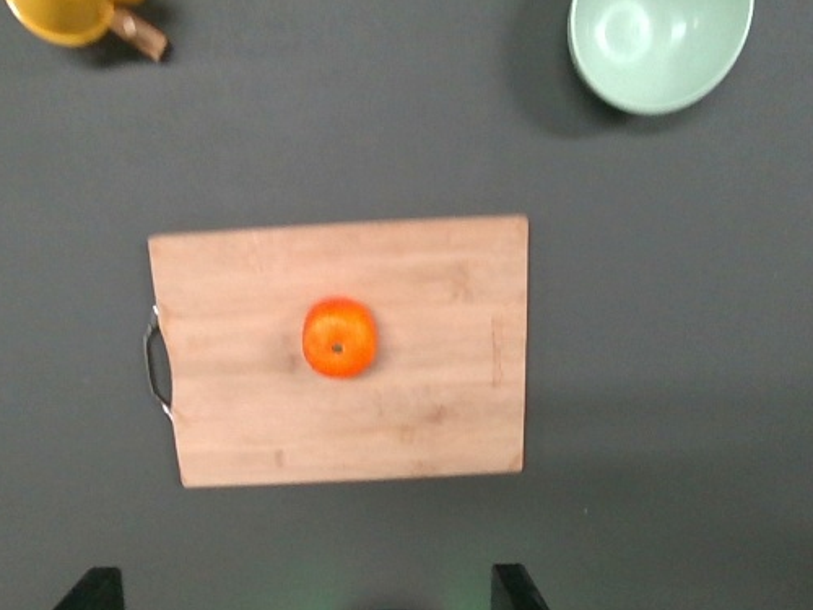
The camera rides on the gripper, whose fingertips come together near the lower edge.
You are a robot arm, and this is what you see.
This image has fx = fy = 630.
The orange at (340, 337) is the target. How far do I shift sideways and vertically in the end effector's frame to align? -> It's 0.002 meters right and 0.056 meters up in the gripper's frame.
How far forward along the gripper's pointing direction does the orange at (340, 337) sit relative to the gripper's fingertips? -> 0.356 meters from the fingertips.
